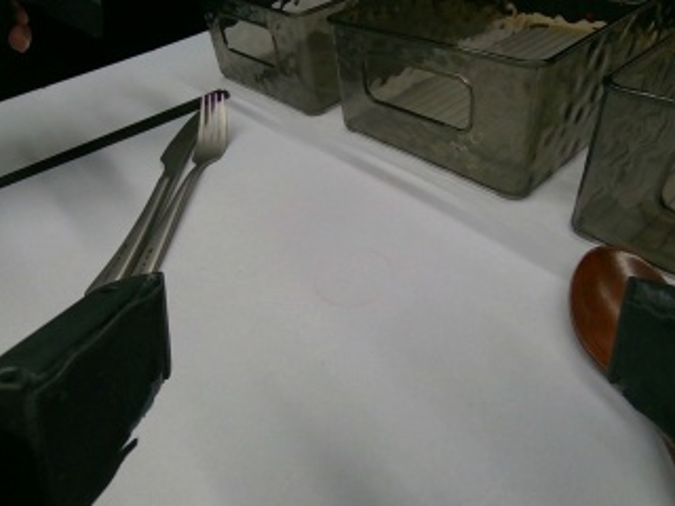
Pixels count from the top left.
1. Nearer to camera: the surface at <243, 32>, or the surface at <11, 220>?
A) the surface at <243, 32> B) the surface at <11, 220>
B) the surface at <11, 220>
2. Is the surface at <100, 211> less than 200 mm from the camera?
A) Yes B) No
B) No
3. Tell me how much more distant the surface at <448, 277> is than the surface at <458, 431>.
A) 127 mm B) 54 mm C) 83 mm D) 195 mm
B) 54 mm
